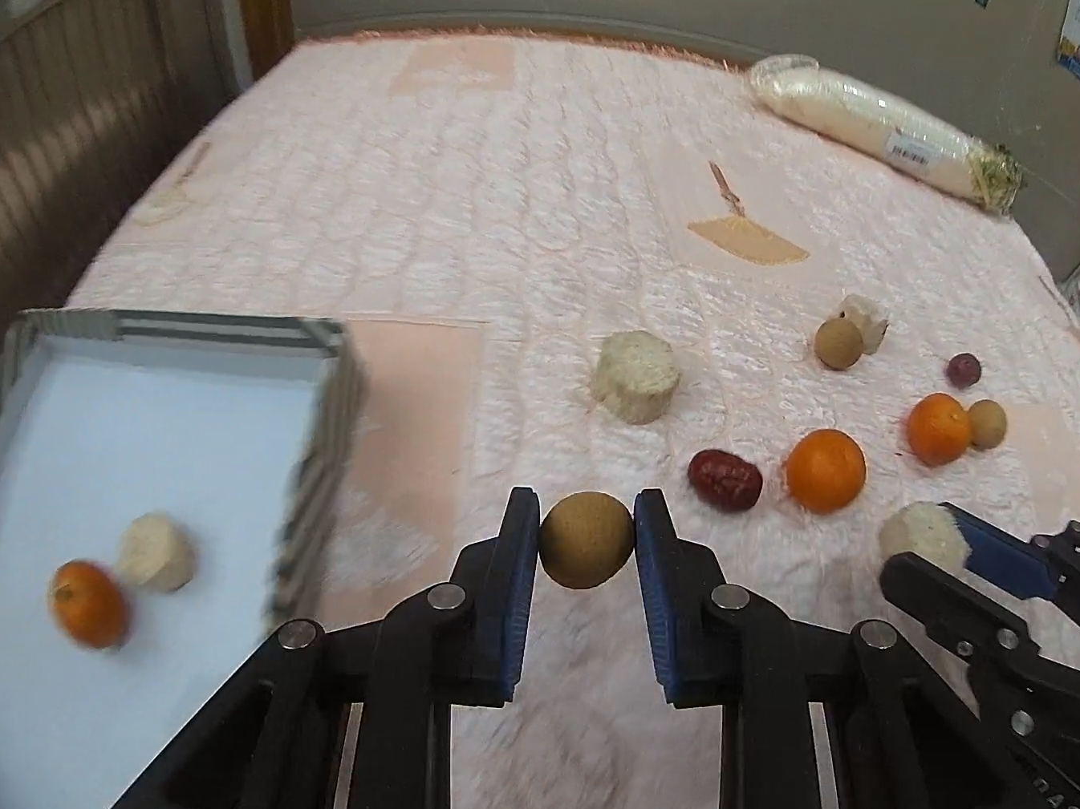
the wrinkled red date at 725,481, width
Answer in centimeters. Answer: Looks like 1.9 centimeters.
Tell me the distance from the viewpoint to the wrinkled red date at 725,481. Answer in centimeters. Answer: Roughly 16.2 centimeters.
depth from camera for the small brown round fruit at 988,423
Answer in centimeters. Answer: Approximately 19.2 centimeters.
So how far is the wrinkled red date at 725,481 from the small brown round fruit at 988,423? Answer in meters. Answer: About 0.165 meters, straight-line.
